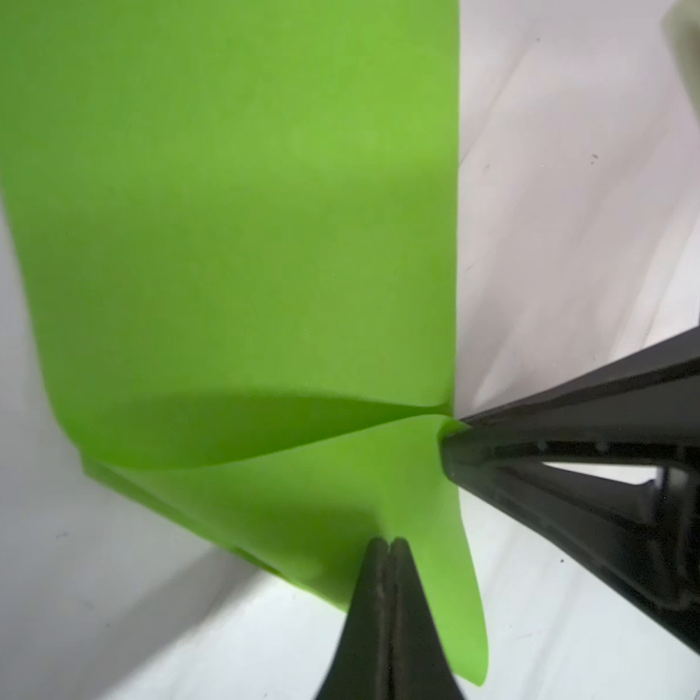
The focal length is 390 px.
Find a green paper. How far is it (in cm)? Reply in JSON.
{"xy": [224, 147], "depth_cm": 8.4}
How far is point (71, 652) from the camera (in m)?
0.08
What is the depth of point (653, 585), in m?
0.10
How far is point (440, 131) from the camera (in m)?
0.11
